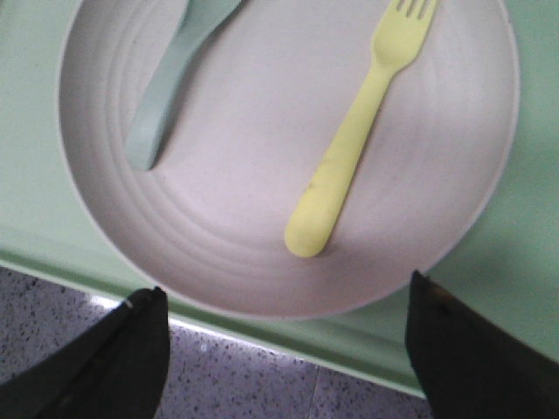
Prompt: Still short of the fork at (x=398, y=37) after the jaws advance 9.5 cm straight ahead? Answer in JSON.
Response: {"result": true}

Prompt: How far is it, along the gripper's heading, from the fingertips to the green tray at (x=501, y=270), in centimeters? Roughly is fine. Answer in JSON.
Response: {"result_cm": 10}

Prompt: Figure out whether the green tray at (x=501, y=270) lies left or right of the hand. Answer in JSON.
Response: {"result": "right"}

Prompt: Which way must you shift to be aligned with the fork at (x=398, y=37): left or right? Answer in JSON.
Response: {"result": "right"}

